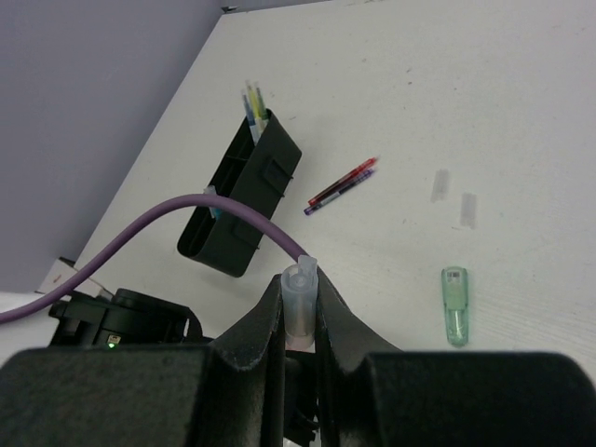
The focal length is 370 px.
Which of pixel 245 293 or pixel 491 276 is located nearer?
pixel 491 276

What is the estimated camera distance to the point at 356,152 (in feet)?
1.808

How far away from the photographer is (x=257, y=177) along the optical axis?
1.714ft

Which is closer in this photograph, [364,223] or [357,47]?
[364,223]

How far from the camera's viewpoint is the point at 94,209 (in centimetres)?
81.5

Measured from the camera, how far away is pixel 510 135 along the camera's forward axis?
0.453 meters

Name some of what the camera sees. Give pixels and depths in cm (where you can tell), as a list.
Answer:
- black organiser (243, 198)
- purple pen (350, 185): 52.7 cm
- purple cable (180, 202)

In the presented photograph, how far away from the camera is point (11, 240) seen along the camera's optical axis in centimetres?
70.2

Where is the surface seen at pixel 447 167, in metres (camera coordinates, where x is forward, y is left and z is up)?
(0.474, -0.184, 0.081)

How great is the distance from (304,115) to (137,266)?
0.408 m

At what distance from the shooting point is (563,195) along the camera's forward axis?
398 millimetres

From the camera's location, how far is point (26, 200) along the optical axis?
2.317 ft

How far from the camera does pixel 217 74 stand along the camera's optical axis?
81.2 cm

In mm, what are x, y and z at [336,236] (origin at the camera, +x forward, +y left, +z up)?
(507, -43, -9)

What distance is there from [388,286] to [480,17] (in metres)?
0.435

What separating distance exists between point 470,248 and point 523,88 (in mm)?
230

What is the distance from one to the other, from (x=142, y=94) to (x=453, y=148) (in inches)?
27.84
